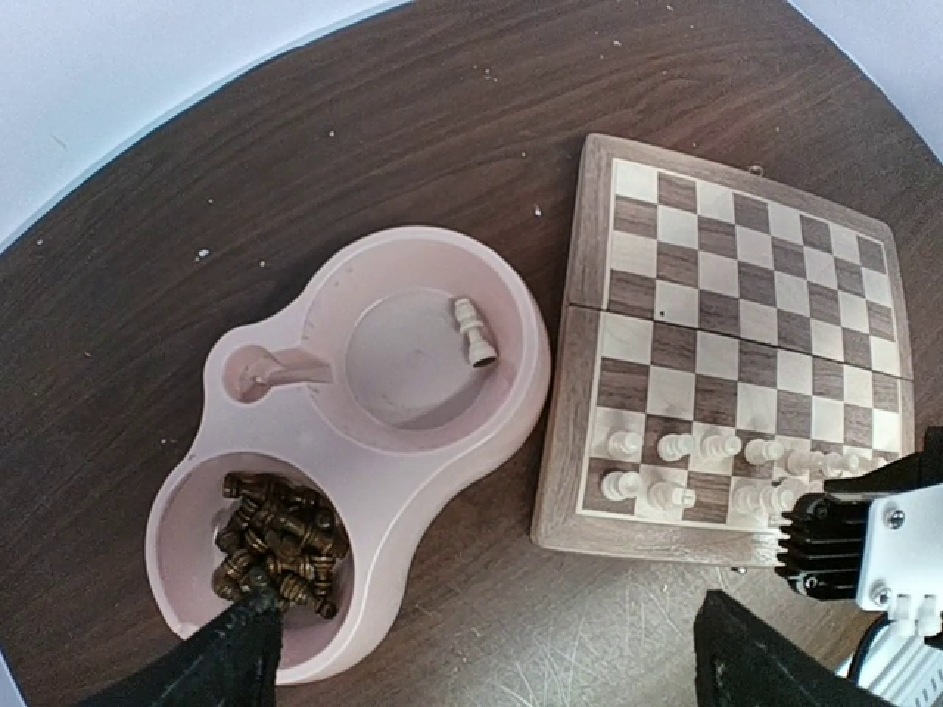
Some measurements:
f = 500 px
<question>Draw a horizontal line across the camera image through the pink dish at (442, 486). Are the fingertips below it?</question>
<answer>Yes.</answer>
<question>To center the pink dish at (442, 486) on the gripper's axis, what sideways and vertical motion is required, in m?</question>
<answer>0.025 meters to the left and 0.075 meters down.</answer>
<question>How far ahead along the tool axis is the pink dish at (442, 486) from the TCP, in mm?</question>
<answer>144 millimeters.</answer>
